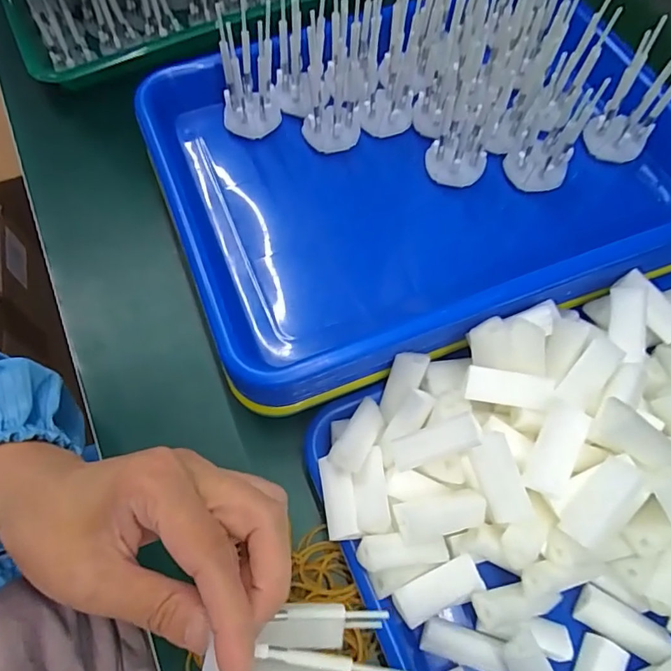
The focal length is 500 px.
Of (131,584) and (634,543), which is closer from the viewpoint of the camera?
(131,584)

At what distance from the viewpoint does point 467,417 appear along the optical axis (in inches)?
9.91

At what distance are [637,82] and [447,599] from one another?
0.340 meters

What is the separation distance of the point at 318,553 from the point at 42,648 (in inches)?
6.13

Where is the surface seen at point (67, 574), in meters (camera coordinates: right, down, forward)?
(-0.098, 0.088, 0.172)

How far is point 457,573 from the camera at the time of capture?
256 millimetres

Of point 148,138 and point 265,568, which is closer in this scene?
point 265,568

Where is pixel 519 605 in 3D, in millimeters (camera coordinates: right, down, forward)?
(93, 138, 249)

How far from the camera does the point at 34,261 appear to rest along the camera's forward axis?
0.693m

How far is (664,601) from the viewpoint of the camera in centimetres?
24.7

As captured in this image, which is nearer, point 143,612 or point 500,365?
point 143,612

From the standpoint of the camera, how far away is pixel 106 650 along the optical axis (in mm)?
300

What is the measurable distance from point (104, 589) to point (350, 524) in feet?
0.403

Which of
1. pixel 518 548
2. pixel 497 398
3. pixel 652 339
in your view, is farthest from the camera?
pixel 652 339

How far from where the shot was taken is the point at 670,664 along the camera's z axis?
0.249 m

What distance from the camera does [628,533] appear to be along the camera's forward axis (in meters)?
0.257

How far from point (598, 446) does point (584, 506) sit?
32 mm

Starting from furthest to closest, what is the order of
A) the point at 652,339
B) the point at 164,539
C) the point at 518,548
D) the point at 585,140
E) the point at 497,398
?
1. the point at 585,140
2. the point at 652,339
3. the point at 497,398
4. the point at 518,548
5. the point at 164,539

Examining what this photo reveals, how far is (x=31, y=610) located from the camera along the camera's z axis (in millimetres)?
247

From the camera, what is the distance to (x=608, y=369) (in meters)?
0.277

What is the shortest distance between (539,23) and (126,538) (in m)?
0.398

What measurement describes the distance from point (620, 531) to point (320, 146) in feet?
0.959

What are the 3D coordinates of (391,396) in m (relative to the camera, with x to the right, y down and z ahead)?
(0.031, 0.037, 0.290)
